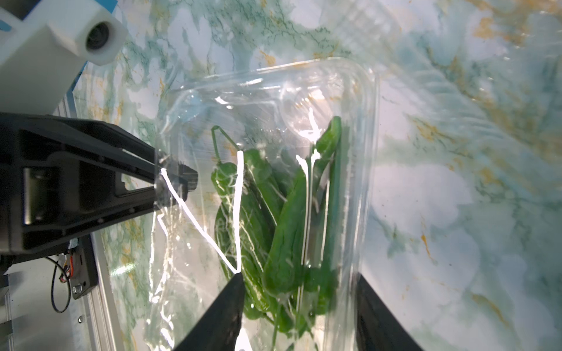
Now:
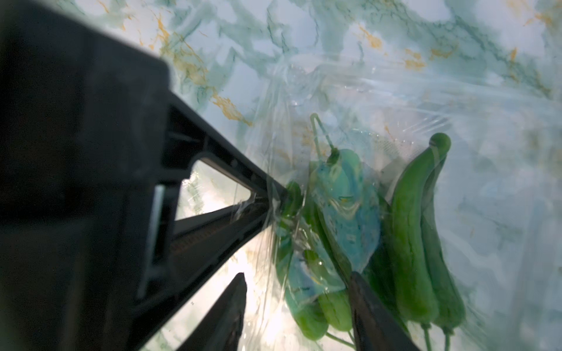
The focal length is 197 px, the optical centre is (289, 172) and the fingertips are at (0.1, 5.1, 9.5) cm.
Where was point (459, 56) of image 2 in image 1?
[340, 52]
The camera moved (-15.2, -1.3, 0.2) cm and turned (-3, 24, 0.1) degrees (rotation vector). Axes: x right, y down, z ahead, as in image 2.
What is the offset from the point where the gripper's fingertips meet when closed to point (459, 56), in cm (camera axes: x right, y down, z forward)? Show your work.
Match in image 1: (340, 52)
Lens distortion: small
Without the rotation = (340, 52) rotated by (3, -24, -0.1) degrees = (256, 40)
Parallax in x = 256 − 459 = -203 px
Pixels from centre = 256 − 289 = -33 px
Depth = (focal length × move right − pixels from centre × move ahead) / parallax = (197 × (-15.2) − (-33) × 0.2) / (-203) = (-2994.4 − (-6.6)) / (-203) = -2987.8 / (-203) = 14.7 cm
Right of the camera ≈ 12.7 cm
Down from the camera ≈ -8.1 cm
Offset = (right, down, depth) − fingertips = (12.7, -8.1, 14.7) − (0.1, 5.1, 9.5) = (12.6, -13.2, 5.2) cm
Would closing now pinch that exact spot? no
